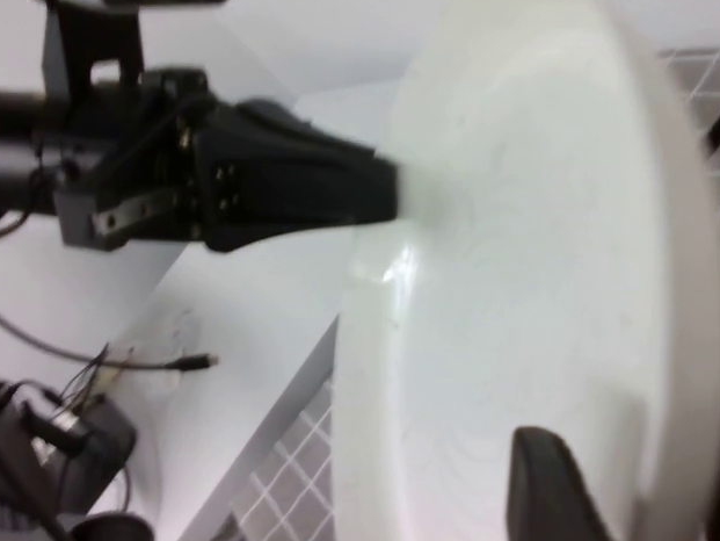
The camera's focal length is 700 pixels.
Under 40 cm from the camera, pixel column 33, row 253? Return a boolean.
False
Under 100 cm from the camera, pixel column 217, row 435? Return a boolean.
True
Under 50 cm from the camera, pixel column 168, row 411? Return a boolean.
False
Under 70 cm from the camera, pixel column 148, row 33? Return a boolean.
False
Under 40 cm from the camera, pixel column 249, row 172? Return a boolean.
True
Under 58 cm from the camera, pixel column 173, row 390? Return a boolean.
False
